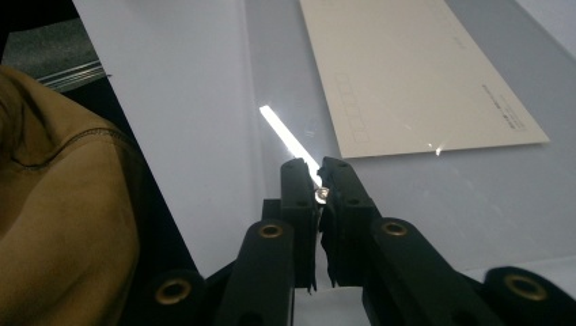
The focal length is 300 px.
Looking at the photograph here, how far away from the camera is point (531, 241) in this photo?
6.05 inches

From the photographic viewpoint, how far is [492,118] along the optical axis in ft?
0.646

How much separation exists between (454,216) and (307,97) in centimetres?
11.5

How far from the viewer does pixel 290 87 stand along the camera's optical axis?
206 mm

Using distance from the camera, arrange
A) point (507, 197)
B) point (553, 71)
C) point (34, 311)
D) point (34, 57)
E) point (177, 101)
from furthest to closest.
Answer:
point (34, 57) → point (553, 71) → point (177, 101) → point (507, 197) → point (34, 311)

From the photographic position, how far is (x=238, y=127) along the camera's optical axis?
18.5 centimetres

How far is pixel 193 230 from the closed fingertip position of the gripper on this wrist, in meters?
0.071

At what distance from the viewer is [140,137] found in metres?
0.178

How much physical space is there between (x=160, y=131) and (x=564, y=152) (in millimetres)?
253

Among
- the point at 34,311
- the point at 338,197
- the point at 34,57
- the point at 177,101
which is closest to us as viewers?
the point at 338,197

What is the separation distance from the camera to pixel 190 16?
0.245 m

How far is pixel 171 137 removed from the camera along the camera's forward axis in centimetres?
17.8

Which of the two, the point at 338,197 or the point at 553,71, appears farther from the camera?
the point at 553,71

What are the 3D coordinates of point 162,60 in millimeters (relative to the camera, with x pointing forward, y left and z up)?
(215, 91, 76)

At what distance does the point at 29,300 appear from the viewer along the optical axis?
14.5 centimetres

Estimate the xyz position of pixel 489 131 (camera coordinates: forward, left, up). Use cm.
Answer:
(19.1, -13.3, 2.1)

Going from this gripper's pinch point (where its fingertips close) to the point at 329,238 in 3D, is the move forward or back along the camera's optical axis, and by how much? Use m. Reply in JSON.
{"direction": "back", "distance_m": 0.026}

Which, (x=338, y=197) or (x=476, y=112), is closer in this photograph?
(x=338, y=197)

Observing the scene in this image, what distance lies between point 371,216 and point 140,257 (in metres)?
0.182

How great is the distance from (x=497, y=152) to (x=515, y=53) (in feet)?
0.363

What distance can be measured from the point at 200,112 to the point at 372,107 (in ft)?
0.373

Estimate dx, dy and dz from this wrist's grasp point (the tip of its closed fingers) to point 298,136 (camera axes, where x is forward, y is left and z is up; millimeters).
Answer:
(72, 2, 25)

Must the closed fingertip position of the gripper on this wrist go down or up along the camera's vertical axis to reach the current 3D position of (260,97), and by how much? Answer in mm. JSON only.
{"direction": "up", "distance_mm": 53}

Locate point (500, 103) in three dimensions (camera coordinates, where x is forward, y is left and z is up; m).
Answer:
(0.205, -0.150, 0.042)

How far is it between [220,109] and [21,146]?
16.0 cm

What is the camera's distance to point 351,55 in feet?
0.741

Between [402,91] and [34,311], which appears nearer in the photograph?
[34,311]
